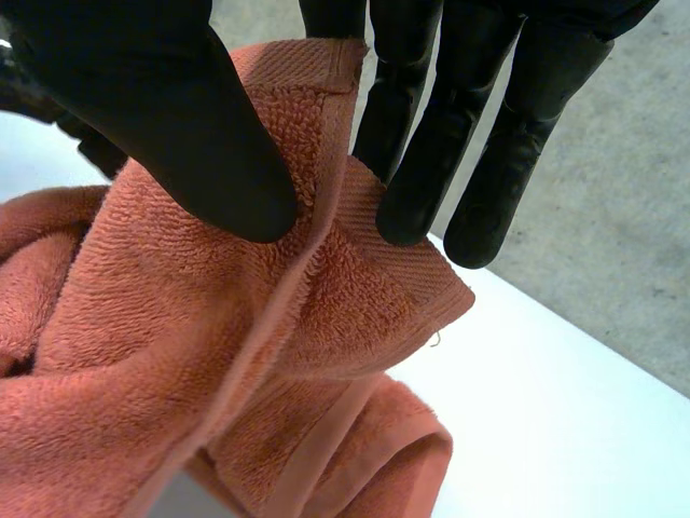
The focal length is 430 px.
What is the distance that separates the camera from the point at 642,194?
583 millimetres

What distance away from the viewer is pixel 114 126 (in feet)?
0.218

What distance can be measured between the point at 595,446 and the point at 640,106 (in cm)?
44.6

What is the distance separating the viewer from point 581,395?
1.551 ft

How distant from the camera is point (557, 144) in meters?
0.623

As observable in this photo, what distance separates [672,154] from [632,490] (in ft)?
1.416

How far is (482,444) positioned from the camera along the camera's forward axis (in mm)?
345

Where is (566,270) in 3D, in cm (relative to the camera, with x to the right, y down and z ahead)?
(34.6, 2.3, 64.8)

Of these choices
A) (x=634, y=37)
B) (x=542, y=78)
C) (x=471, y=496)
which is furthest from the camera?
(x=634, y=37)

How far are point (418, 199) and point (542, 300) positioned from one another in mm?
632

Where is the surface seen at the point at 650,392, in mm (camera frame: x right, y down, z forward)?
(413, 182, 561)

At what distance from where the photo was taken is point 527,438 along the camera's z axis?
0.370 m

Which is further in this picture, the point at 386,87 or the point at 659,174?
the point at 659,174

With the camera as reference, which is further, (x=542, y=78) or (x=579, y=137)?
(x=579, y=137)

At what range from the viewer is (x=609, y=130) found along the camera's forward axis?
23.13 inches

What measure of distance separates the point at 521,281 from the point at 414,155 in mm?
624

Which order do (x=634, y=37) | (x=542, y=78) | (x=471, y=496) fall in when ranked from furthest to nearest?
1. (x=634, y=37)
2. (x=471, y=496)
3. (x=542, y=78)

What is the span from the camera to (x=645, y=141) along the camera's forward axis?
0.570 m

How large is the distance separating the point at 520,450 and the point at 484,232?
0.309 meters

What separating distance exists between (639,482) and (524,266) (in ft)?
1.168

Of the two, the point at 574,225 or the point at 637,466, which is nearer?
the point at 637,466

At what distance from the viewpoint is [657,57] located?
0.548 meters

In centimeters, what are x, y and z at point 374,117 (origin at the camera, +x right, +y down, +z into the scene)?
(1.2, -4.8, 14.8)
